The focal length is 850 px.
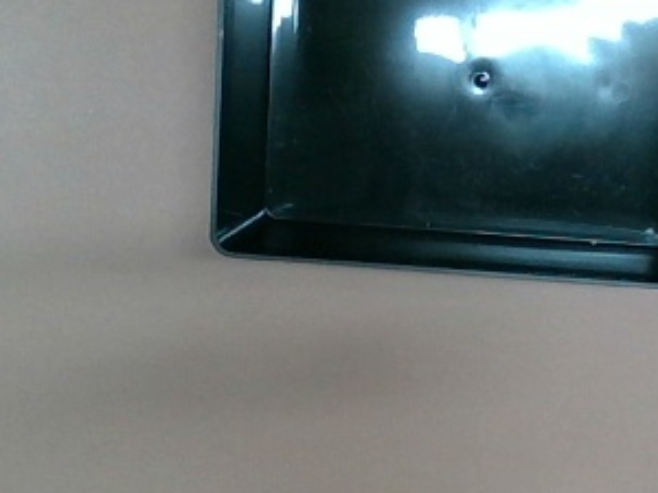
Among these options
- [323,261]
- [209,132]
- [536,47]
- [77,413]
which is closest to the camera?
[323,261]

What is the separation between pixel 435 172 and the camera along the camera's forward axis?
604 millimetres

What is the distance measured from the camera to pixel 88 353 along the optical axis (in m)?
0.668

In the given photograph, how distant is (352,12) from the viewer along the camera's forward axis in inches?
23.46

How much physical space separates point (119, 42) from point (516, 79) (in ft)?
0.925

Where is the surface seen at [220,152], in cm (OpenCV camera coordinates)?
(-6.4, -5.8, 53.2)

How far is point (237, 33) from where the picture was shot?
1.791ft

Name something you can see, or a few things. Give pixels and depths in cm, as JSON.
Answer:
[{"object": "shallow rectangular black plastic box", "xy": [485, 62], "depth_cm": 58.5}]

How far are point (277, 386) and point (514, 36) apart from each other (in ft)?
1.016

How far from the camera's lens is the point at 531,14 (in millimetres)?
575

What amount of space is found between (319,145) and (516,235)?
0.511 ft

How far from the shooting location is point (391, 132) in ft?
1.984

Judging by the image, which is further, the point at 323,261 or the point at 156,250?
the point at 156,250

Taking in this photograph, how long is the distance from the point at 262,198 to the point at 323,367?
133mm

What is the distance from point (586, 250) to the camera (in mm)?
590

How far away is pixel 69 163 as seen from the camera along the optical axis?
64.6 centimetres

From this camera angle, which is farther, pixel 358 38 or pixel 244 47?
pixel 358 38

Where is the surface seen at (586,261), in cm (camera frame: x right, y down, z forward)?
(17.7, 1.1, 56.8)
